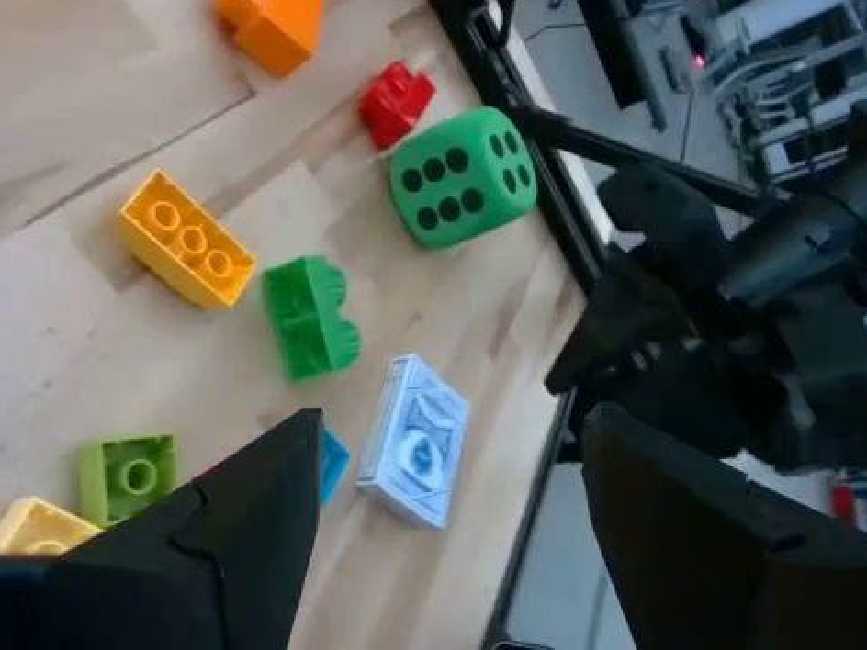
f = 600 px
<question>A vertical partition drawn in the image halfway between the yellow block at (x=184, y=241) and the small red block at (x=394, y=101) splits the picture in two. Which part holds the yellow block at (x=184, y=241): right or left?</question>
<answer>left</answer>
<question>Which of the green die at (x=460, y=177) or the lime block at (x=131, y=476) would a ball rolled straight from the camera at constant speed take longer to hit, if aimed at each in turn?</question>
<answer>the green die</answer>
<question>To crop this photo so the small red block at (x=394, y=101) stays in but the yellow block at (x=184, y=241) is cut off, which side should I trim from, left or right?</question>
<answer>left</answer>
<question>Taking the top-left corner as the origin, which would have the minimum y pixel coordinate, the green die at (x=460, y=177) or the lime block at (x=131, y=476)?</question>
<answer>the green die</answer>
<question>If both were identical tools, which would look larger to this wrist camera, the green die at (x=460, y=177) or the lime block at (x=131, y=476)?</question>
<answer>the lime block</answer>
